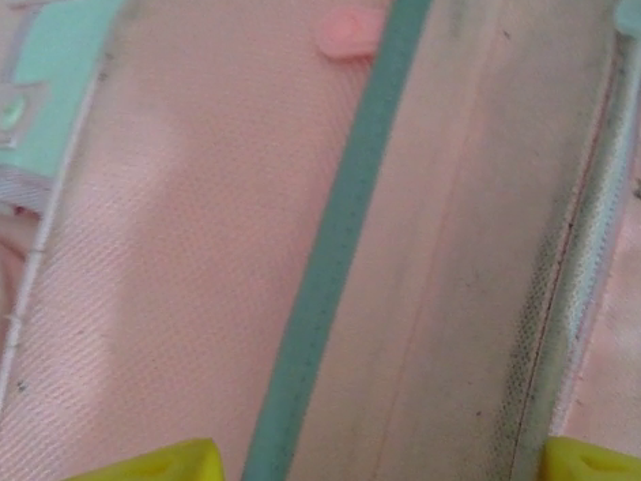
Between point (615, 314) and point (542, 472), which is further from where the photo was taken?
point (615, 314)

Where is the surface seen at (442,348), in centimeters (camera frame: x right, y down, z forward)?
(2.5, 2.2, 10.7)

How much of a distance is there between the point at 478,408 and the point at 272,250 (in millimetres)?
61

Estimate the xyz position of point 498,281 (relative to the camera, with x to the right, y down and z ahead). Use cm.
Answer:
(3.6, 0.8, 10.6)

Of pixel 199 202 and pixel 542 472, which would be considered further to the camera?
pixel 199 202

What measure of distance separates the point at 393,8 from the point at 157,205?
0.078 m

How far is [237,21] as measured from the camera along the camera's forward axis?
5.89 inches

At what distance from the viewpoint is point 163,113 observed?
5.88 inches

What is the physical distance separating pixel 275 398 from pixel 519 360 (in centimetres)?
5.5

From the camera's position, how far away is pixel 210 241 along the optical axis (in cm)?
13.9

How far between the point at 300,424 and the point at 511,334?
0.050 metres

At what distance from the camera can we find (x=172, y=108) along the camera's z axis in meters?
0.149

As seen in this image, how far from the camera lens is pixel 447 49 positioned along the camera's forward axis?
0.121m

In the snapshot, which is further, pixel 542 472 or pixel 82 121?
pixel 82 121

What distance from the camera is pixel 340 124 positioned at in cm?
13.4

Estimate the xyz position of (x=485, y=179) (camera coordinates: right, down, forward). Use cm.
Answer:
(3.5, -1.3, 11.2)

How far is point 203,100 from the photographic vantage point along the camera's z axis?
14.7cm

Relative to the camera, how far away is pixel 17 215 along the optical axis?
0.183 m

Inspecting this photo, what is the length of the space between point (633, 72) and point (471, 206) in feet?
0.136

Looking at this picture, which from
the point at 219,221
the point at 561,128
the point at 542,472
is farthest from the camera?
the point at 219,221

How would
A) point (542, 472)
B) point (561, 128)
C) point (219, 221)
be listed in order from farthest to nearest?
point (219, 221), point (561, 128), point (542, 472)

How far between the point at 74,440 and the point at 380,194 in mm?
98

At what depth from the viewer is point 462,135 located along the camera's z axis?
0.381ft
